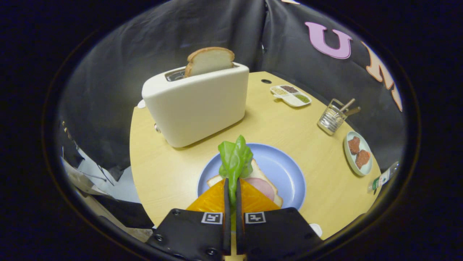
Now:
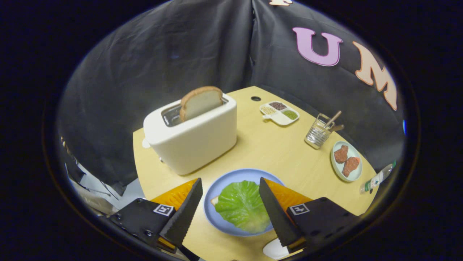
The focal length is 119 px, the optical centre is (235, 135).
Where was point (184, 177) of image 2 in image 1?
[180, 151]
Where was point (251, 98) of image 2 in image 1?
[261, 80]
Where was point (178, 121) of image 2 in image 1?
[182, 78]
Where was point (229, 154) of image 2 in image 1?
[235, 129]
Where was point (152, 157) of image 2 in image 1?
[149, 131]
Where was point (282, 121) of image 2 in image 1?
[294, 102]
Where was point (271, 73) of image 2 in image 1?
[283, 61]
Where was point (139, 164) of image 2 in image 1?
[134, 138]
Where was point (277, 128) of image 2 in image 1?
[289, 109]
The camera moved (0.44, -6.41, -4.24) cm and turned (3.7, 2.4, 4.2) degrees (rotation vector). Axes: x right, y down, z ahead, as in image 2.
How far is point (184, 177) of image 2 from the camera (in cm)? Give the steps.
Match in image 1: (180, 151)
Lens distortion: too large to triangulate
Estimated depth ≈ 29.7 cm
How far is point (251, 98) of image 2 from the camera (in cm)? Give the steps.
Match in image 1: (261, 80)
Lens distortion: too large to triangulate
Estimated depth ≈ 61.8 cm
